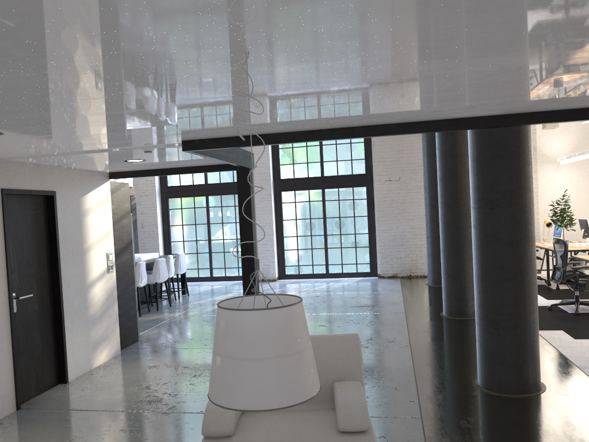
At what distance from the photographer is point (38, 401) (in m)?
4.85

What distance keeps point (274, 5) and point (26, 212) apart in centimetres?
433

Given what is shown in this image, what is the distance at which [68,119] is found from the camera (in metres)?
3.02

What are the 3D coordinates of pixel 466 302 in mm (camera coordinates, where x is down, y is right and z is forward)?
(1068, 2503, 7411)

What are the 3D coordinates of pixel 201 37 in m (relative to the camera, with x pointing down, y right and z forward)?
(-0.66, -0.32, 1.75)

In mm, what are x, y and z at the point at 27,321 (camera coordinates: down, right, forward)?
(892, -2575, 4916)

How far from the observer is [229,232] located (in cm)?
1307

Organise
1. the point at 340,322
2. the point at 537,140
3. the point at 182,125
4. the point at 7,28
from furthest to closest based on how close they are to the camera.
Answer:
the point at 537,140 → the point at 340,322 → the point at 182,125 → the point at 7,28

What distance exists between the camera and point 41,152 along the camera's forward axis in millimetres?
4298

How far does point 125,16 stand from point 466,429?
356 cm

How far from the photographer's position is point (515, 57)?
86.6 inches

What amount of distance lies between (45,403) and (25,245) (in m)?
1.51

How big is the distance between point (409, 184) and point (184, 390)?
27.2ft

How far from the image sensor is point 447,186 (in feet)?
24.4

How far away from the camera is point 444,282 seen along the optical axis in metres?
7.59

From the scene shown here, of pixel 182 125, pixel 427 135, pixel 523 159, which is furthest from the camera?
pixel 427 135

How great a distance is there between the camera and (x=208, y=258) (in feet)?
43.3

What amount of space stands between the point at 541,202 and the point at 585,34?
411 inches

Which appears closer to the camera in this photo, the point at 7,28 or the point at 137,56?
the point at 7,28

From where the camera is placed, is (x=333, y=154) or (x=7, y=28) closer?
(x=7, y=28)

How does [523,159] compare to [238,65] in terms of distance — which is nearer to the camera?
[238,65]

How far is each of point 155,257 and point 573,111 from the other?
28.6 feet

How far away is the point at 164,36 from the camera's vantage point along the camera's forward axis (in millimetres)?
1722
